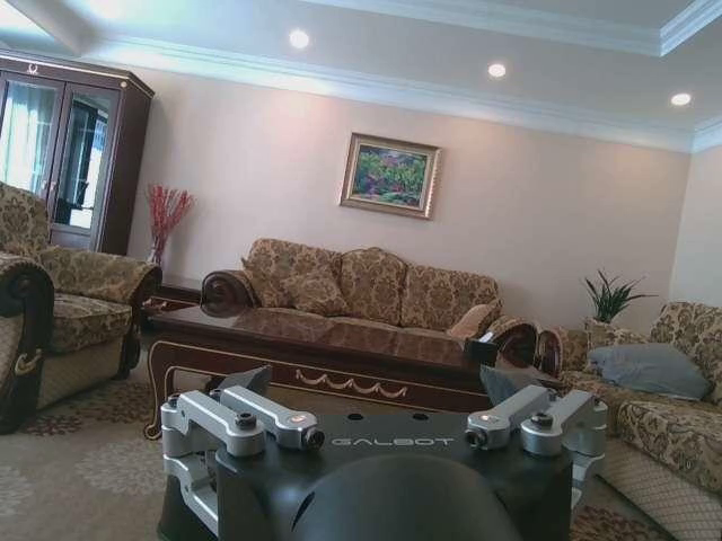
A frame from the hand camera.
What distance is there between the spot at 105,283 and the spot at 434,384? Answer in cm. 181
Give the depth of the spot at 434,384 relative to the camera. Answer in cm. 179
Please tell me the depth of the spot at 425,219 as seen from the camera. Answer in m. 3.86
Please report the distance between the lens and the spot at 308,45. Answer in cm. 348
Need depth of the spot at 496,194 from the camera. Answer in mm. 3849
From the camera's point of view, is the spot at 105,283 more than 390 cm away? No.
